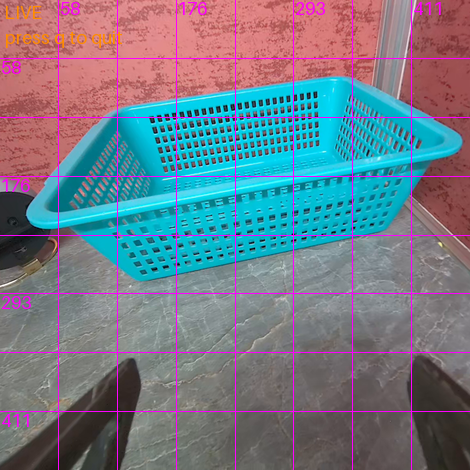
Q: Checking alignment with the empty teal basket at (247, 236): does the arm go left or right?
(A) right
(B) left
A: (B) left
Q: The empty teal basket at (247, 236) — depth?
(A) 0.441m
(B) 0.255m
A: (B) 0.255m
